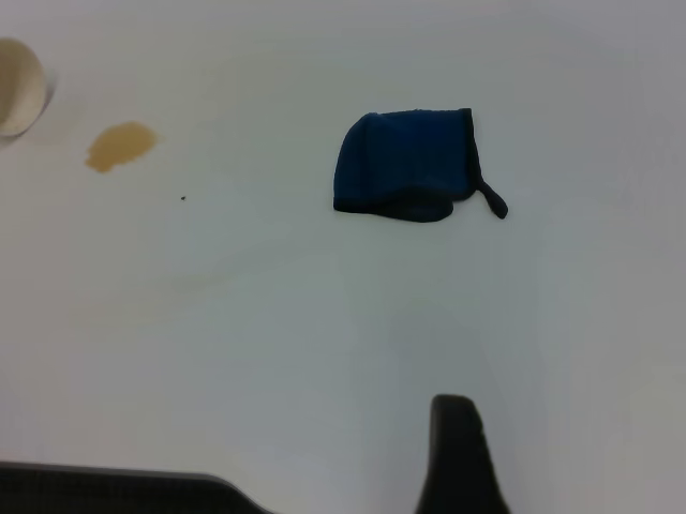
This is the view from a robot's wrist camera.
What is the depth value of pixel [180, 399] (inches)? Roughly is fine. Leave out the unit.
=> 20
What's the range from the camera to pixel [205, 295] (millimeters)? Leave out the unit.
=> 547
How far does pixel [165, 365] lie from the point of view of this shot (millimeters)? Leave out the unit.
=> 514
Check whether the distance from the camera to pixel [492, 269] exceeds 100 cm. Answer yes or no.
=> no
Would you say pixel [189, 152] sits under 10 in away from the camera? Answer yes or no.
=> no
